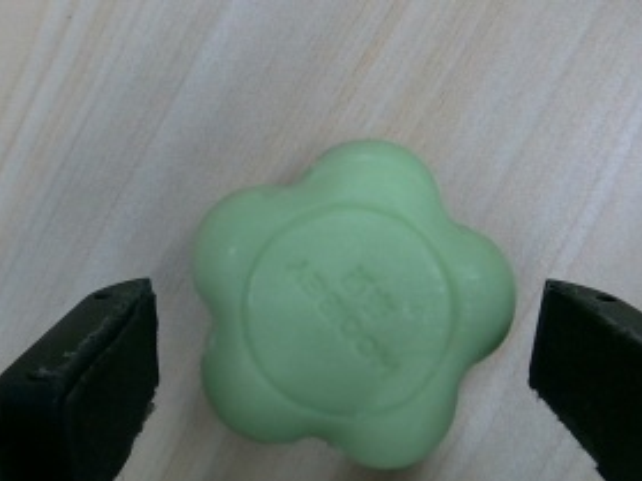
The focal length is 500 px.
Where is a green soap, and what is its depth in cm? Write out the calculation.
Location: (357, 291)
Endpoints: (195, 261), (504, 334)
Size in pixels = √((504 - 195)² + (334 - 261)²) = 318 px
True size ≈ 6.1 cm
Distance = focal length × true size / size in pixels = 500 × 6.1 / 318 = 9.6 cm
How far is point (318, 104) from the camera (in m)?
0.12
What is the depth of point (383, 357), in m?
0.09
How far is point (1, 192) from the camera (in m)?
0.13
